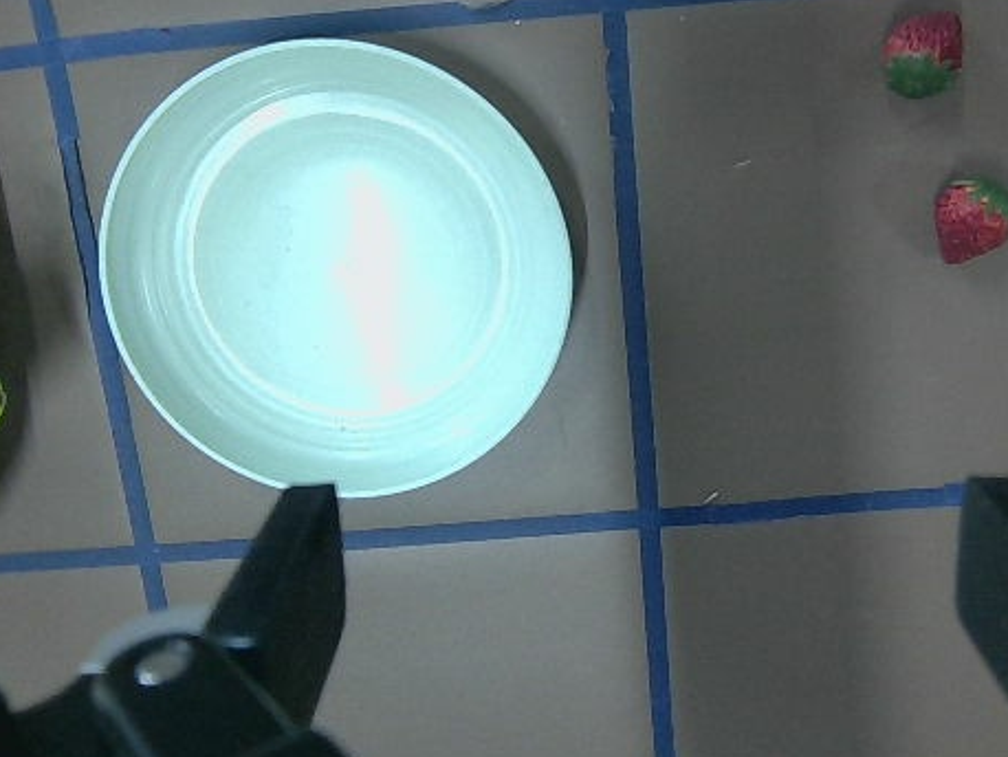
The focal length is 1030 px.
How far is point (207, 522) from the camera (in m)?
0.484
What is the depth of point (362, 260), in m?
0.447
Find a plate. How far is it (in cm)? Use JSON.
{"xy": [340, 247], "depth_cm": 44.5}
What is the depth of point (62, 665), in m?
0.503
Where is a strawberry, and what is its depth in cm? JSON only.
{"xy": [925, 42], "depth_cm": 40.2}
